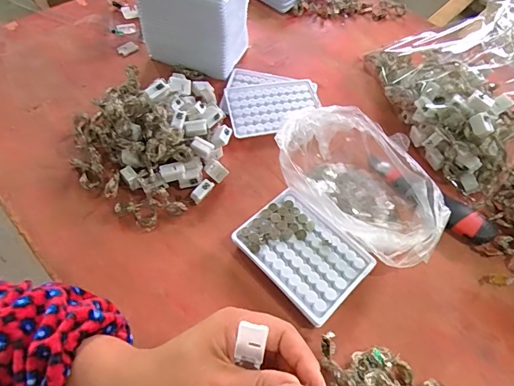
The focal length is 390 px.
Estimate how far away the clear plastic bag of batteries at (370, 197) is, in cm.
45.6
